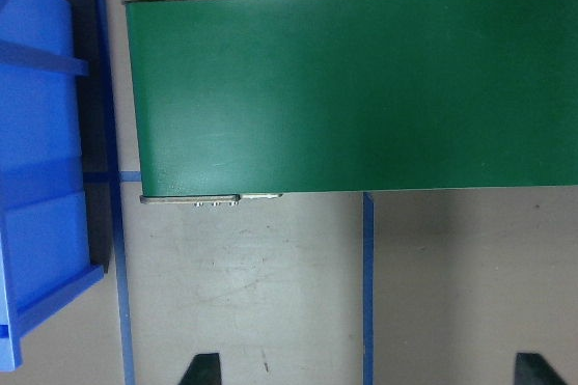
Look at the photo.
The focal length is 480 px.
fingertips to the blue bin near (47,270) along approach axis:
22.5 cm
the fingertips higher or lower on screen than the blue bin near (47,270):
Lower
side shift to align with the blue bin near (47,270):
Left 24.7 cm
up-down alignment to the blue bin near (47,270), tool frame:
Down 3.4 cm
